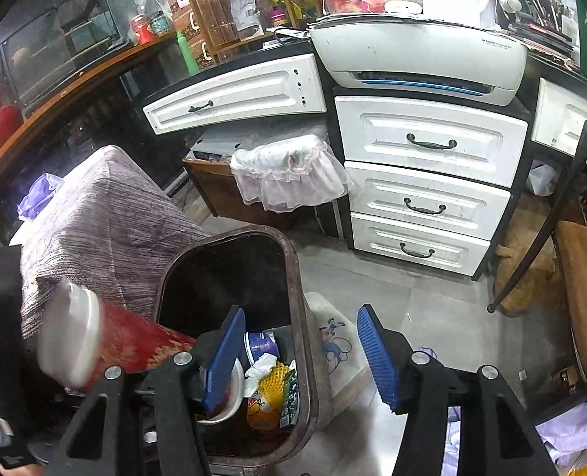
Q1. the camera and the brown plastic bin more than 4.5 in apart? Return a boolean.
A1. true

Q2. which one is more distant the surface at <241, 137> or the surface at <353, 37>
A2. surface at <241, 137>

